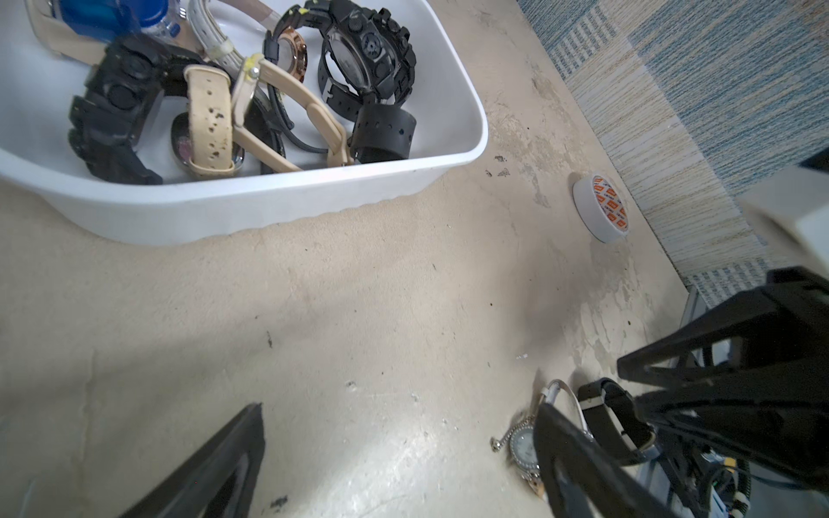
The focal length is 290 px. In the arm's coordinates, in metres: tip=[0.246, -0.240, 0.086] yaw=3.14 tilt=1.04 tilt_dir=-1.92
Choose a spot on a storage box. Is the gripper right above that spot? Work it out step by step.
Storage box: at (450, 114)
Where the gripper would land: (333, 414)
Offset right in the picture ~ 0.056 m
Offset up in the picture ~ 0.190 m
Picture right, in the arm's axes = (cos(yaw), sin(yaw)) = (cos(3.14), sin(3.14)) = (-1.000, 0.002)
Picture up, in the arm's axes = (-sin(yaw), cos(yaw)) = (-0.002, -1.000)
Move = offset right * picture right + offset up * picture up = 0.056 * (-1.000, 0.002) + 0.190 * (-0.002, -1.000) = (-0.056, -0.190) m
New position = tip + move = (0.246, -0.240) + (-0.056, -0.190) = (0.190, -0.430) m
Length of the move = sqrt((-0.056)**2 + (-0.190)**2) = 0.198 m
Lined up (within 0.02 m)? 0.198 >= 0.02, so no
